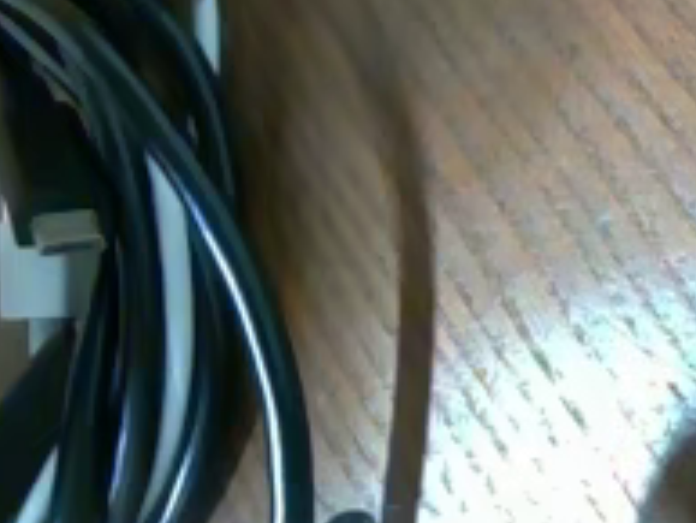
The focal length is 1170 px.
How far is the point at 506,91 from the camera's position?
0.125 metres

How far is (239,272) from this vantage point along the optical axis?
0.444 feet

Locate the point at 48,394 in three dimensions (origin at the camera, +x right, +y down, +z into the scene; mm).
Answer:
(-35, 16, 153)

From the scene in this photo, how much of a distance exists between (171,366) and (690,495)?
0.062 metres

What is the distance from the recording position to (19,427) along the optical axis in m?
0.155

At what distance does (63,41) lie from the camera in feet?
0.484

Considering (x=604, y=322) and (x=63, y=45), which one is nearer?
(x=604, y=322)

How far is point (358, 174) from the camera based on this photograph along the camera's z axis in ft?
0.452

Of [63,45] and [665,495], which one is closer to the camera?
[665,495]

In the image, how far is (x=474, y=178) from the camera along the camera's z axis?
0.417 feet

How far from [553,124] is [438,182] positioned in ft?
0.051

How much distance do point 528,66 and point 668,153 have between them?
0.064 ft

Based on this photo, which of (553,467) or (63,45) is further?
(63,45)

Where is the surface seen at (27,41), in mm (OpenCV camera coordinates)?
(-38, -27, 155)

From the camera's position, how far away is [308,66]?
0.144 meters

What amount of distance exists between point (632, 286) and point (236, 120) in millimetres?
59

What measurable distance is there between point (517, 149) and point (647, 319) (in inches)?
0.94

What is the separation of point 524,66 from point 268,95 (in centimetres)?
3.7

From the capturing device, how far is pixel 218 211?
13.7 centimetres

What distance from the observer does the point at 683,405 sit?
0.358ft

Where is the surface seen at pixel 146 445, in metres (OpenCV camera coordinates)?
(-0.022, 0.021, 0.141)
